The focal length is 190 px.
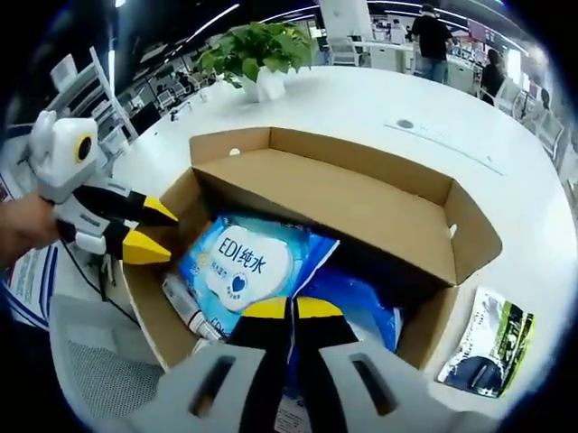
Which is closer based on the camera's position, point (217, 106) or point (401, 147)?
point (401, 147)

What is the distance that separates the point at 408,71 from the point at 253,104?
9.905ft

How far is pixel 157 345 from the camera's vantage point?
0.306 ft

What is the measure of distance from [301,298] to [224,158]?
0.733 ft

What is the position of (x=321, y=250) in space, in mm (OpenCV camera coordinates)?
(22, 25, 126)

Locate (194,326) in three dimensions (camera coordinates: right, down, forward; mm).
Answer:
(-98, 117, 153)

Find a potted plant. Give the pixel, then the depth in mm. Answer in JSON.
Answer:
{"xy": [257, 54], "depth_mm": 394}

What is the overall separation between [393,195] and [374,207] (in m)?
0.054

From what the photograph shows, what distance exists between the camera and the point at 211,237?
19.1 centimetres

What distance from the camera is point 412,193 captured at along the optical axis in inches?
8.09

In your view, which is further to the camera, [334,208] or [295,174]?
[295,174]

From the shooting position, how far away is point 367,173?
0.237 m

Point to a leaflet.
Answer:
[483,347]

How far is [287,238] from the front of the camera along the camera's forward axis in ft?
0.486

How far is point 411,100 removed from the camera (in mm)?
395

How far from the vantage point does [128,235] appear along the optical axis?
11.9 centimetres

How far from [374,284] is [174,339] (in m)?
0.177

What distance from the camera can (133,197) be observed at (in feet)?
0.518

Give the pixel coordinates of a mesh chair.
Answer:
(99,370)
